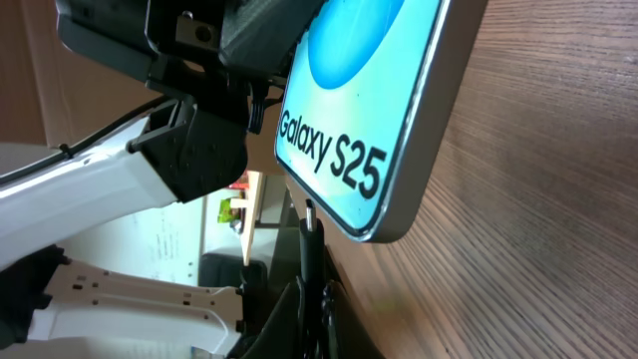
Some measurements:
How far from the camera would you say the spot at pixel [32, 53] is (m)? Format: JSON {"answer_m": 0.727}
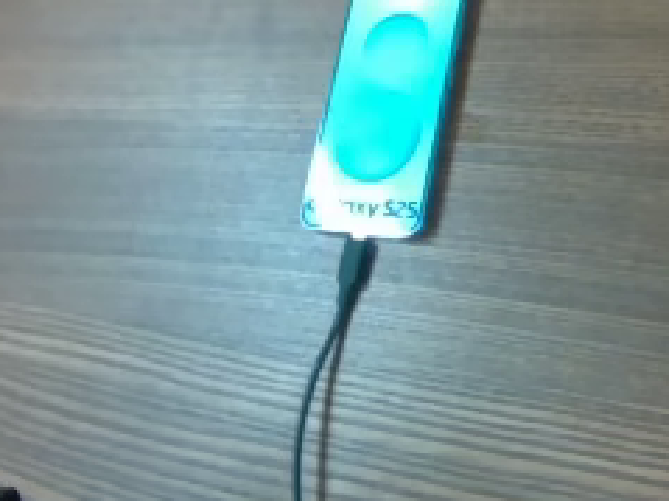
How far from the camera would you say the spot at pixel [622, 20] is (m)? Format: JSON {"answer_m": 0.420}
